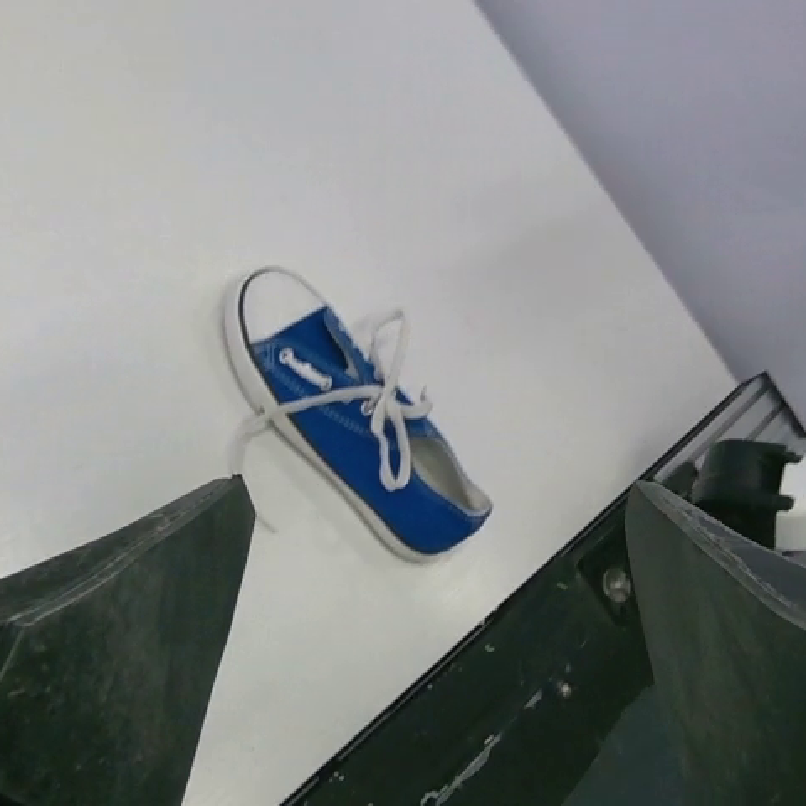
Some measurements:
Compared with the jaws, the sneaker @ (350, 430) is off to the left.
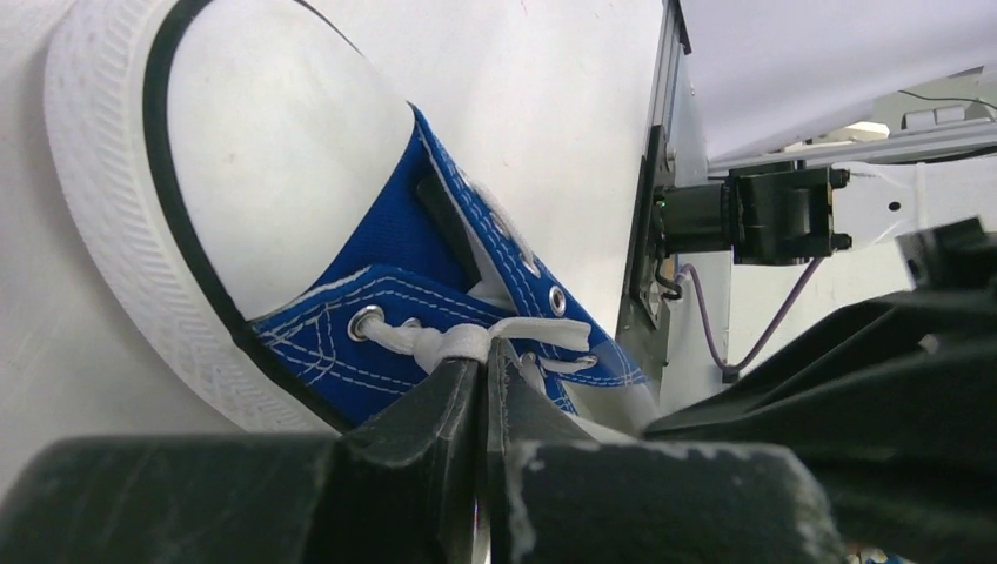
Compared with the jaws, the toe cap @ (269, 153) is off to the left.
